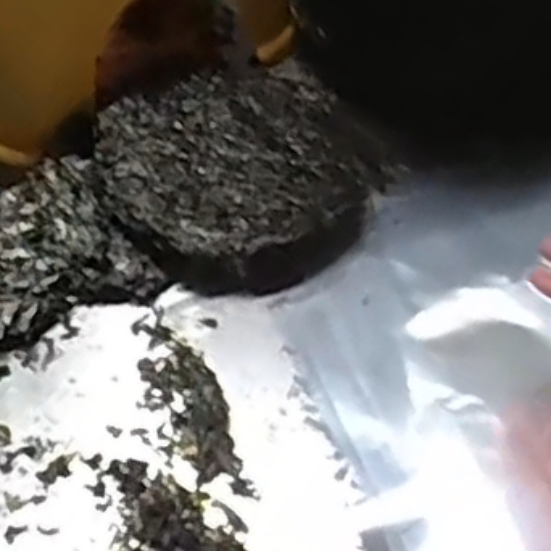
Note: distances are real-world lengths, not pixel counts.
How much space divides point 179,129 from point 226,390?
21.6 centimetres

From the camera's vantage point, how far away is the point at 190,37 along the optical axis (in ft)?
2.68

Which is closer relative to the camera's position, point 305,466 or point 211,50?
point 305,466

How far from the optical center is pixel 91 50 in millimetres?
709

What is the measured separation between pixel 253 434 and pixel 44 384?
13.7cm

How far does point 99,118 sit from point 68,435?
9.34 inches

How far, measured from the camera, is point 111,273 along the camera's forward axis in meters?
0.62

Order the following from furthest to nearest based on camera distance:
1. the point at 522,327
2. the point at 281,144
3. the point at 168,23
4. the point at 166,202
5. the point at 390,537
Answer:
the point at 168,23 > the point at 281,144 > the point at 166,202 > the point at 522,327 > the point at 390,537

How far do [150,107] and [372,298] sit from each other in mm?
224

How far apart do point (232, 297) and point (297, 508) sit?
0.15 metres

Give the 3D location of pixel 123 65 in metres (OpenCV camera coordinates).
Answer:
(-0.141, -0.194, 0.826)

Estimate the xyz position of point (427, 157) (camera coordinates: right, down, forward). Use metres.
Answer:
(0.121, -0.095, 0.735)

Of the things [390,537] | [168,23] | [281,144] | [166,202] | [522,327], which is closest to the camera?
[390,537]

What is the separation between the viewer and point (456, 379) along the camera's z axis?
56.8 cm

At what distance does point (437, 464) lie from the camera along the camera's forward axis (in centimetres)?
54.5

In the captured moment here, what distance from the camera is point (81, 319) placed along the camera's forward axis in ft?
2.02

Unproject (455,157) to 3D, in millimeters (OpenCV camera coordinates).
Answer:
(144, -96, 744)

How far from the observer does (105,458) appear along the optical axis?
551mm

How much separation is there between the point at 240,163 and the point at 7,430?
24.9 centimetres

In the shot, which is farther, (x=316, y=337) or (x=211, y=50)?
(x=211, y=50)

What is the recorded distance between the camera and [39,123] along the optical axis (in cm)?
72.6

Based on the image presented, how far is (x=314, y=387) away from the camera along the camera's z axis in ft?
1.92

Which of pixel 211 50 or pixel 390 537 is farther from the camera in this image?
pixel 211 50
